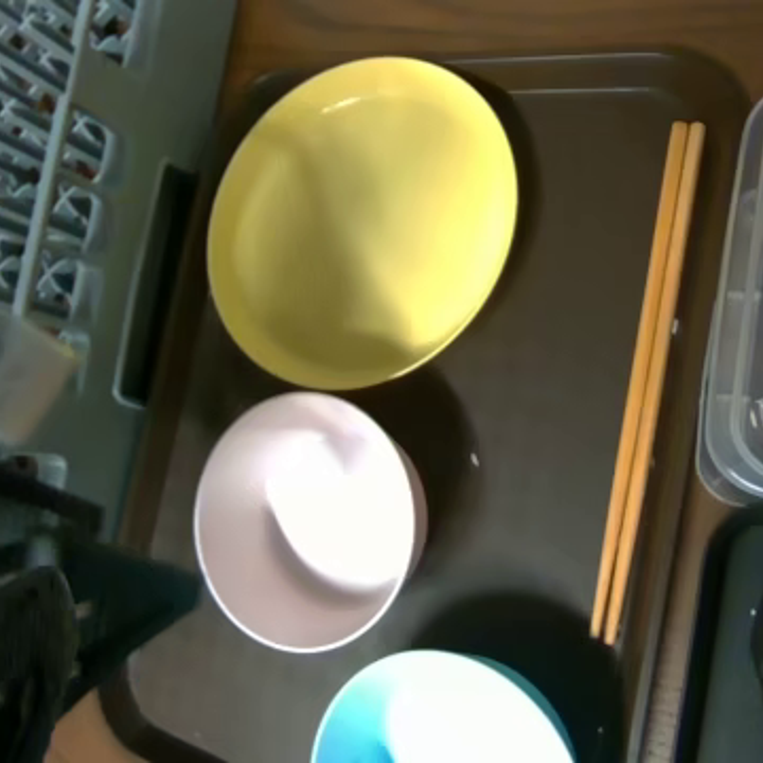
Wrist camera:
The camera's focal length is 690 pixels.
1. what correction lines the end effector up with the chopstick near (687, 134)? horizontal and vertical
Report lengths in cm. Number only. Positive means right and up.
+13.1, +4.2
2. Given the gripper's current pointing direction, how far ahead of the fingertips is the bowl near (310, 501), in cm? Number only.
23.5
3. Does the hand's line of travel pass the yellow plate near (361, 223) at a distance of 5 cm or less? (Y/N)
Y
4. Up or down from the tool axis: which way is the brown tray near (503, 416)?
down
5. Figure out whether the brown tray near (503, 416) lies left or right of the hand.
right
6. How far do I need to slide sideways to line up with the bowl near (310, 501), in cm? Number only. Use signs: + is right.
-5.2
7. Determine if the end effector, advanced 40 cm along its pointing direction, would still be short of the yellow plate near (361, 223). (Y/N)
N
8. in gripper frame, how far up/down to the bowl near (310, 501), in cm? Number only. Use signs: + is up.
-14.1
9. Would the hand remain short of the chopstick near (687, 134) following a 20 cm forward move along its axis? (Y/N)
Y
